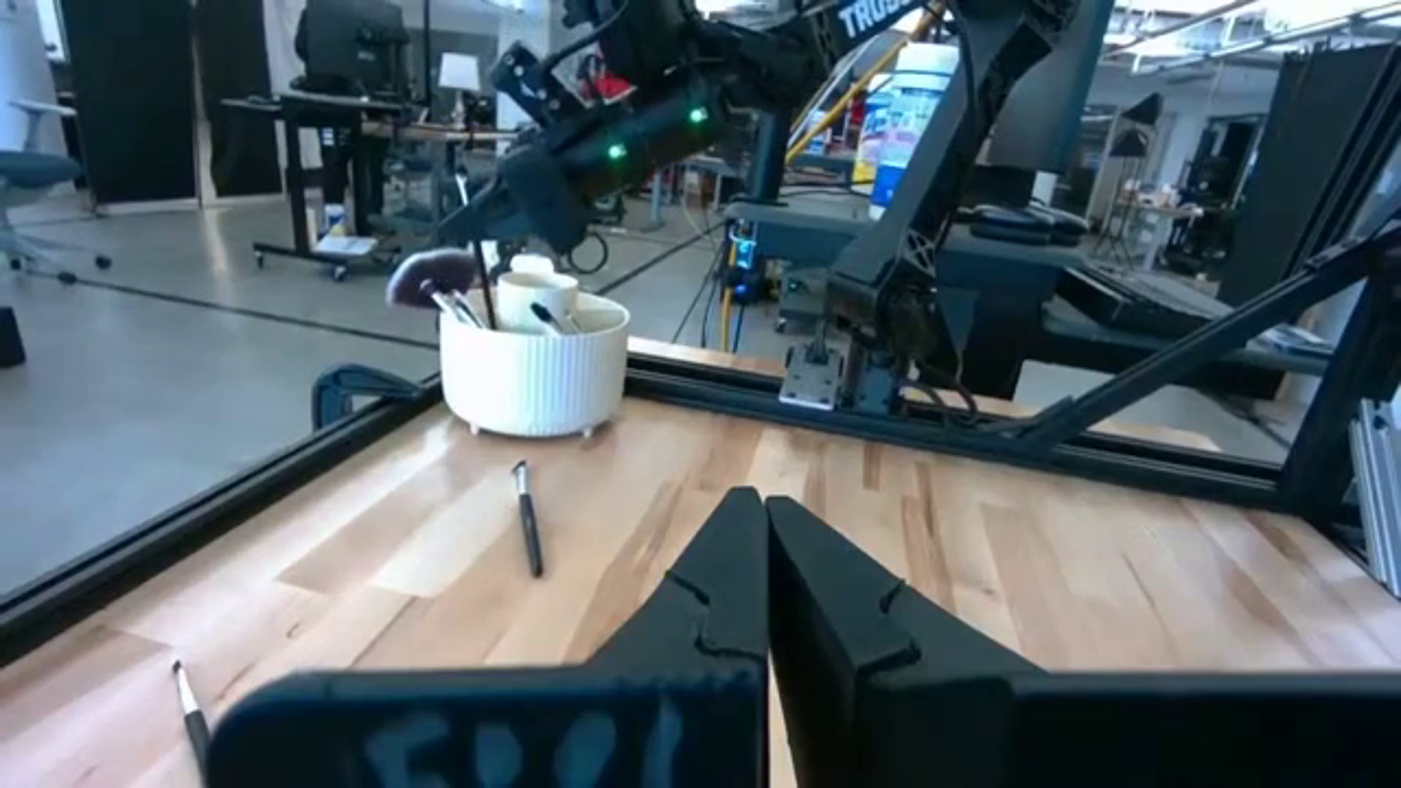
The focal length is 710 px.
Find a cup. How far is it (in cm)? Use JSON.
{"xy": [528, 287], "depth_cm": 52.7}
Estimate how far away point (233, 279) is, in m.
3.701
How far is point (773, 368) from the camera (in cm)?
74.1
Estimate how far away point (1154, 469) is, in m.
0.592
